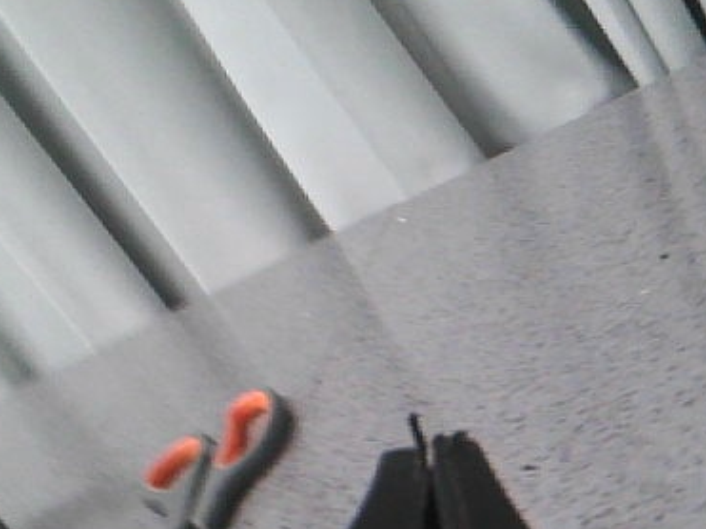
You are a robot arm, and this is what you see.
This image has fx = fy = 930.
From the camera, how far is pixel (547, 40) in cm? -> 64.5 cm
Which one is closer up, pixel (596, 482) or pixel (16, 389)? -> pixel (596, 482)
Pixel (499, 362) is how far from pixel (411, 90) in cm? -> 32.8 cm
Which is further into the scene, pixel (411, 90) or pixel (499, 362)? -> pixel (411, 90)
what depth is pixel (82, 284) at
Measure in cm. -> 76.9 cm
Distance between pixel (82, 284) and pixel (354, 39) please
Measure in cm. -> 30.4 cm
Camera-to-pixel (354, 39) range in cm? -> 63.9 cm
